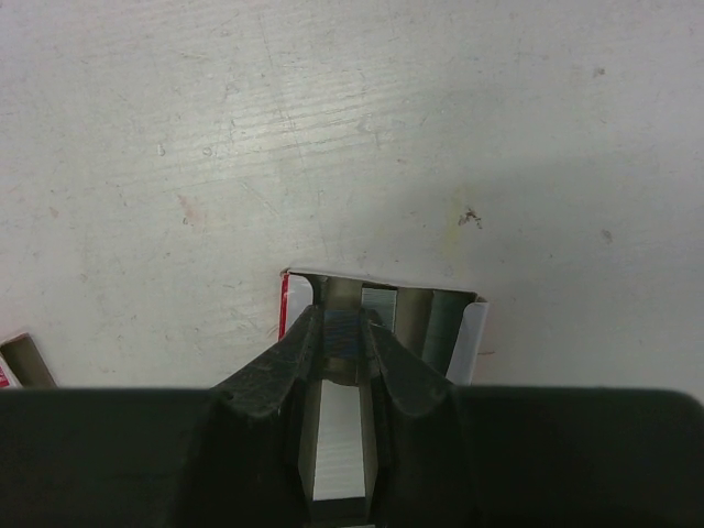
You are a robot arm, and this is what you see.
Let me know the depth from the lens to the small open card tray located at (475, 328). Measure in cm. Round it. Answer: roughly 15cm
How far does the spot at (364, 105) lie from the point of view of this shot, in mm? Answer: roughly 145mm
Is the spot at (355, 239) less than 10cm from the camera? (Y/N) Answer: N
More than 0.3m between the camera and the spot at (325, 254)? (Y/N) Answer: N
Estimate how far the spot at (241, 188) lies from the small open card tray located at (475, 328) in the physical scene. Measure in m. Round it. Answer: roughly 0.10m
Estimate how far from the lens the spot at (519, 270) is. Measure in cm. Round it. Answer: roughly 15cm
